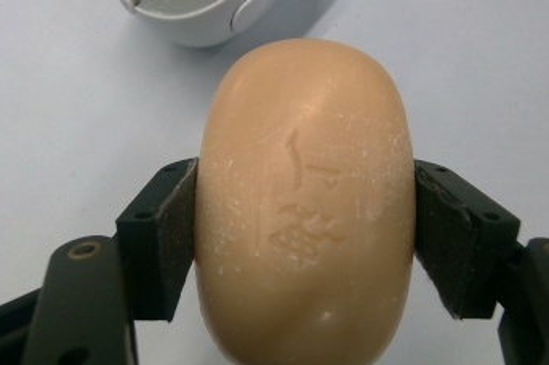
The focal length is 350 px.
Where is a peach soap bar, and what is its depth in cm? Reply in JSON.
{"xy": [304, 192], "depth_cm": 7.6}
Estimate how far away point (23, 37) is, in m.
0.214
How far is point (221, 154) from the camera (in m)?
0.082
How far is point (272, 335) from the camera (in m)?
0.078
